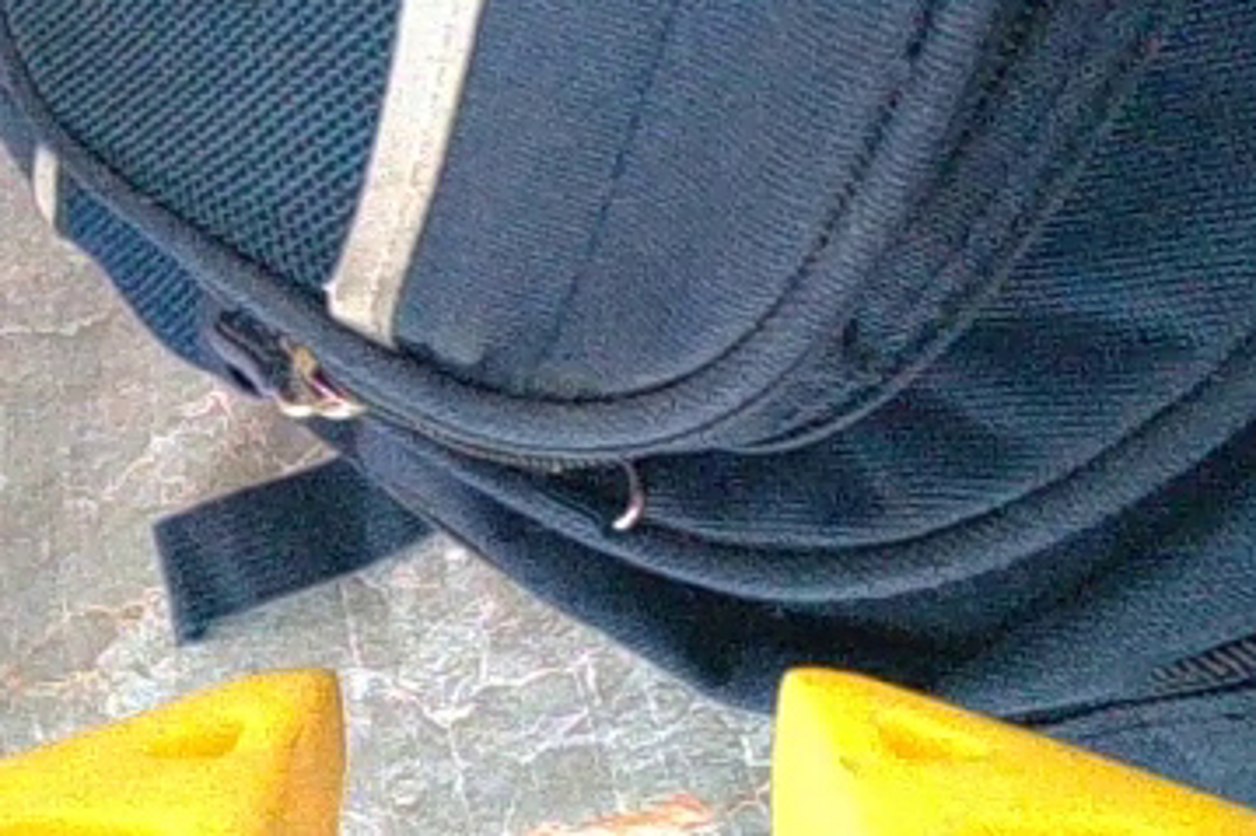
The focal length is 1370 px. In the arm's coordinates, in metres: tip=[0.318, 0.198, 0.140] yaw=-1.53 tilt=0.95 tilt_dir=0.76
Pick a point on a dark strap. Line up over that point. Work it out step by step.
Dark strap: pixel (309, 529)
Where the gripper would land: (1084, 644)
Offset right in the picture: about -0.176 m
Offset up in the picture: about 0.011 m
Picture right, in the arm's axes = (cos(yaw), sin(yaw)) = (cos(-1.53), sin(-1.53)) = (0.041, -0.999)
Picture up, in the arm's axes = (-sin(yaw), cos(yaw)) = (0.999, 0.041)
Move = offset right * picture right + offset up * picture up = -0.176 * (0.041, -0.999) + 0.011 * (0.999, 0.041) = (0.004, 0.176) m
New position = tip + move = (0.318, 0.198) + (0.004, 0.176) = (0.322, 0.374) m
Distance to move = sqrt(0.004^2 + 0.176^2) = 0.176 m
Lined up to begin with (within 0.02 m)? 0.176 >= 0.02, so no
